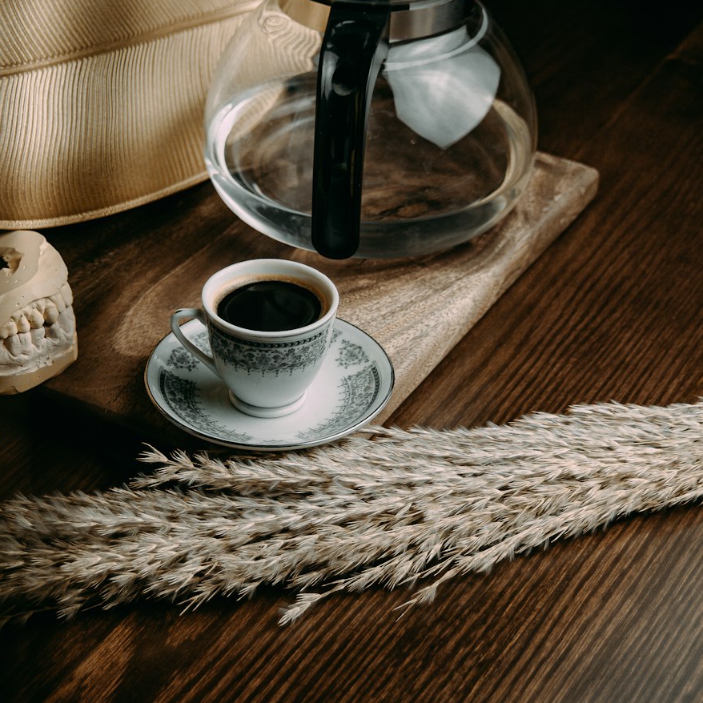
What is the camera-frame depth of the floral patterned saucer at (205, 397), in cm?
65.8
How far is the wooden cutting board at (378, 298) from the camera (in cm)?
77.4
